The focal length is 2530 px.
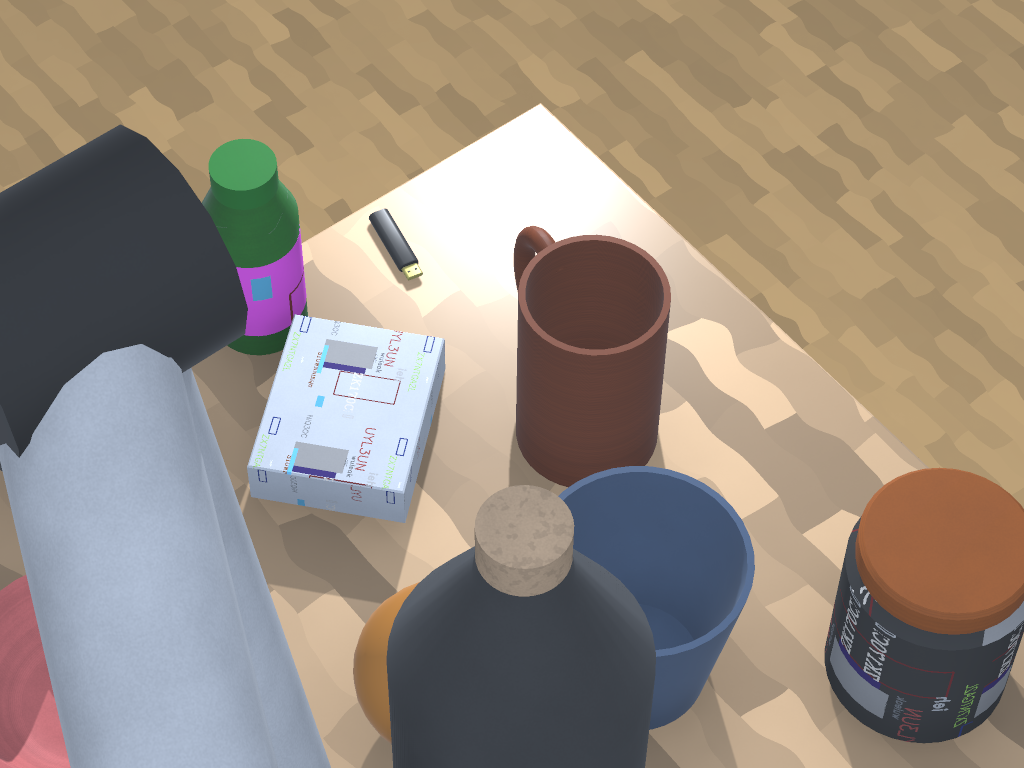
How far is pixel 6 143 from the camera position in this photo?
8.182 feet

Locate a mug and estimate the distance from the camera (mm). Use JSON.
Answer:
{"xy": [580, 387], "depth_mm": 1079}

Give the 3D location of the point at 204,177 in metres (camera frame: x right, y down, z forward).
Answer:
(-0.300, -0.202, 2.471)

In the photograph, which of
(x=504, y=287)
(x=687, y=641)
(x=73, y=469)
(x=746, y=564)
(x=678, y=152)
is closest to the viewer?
(x=73, y=469)

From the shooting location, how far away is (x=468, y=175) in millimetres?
1251

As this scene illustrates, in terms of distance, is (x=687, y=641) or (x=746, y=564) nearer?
(x=746, y=564)

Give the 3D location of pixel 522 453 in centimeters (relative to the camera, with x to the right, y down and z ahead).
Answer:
(0.5, 3.2, 115.2)

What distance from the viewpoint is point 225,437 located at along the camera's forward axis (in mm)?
1157

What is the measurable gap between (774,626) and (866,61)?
155.0 cm

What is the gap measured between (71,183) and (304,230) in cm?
179.0

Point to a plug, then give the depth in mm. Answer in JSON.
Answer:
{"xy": [395, 243], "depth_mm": 1217}

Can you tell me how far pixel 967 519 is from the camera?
3.317 feet

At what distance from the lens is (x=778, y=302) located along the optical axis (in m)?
2.39

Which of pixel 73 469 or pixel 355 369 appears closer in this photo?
pixel 73 469

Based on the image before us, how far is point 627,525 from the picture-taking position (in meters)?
1.07

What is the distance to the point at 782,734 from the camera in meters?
1.07

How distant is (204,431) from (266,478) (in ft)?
1.41

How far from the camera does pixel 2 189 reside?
2.46 metres

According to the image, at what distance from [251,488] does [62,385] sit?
1.630ft
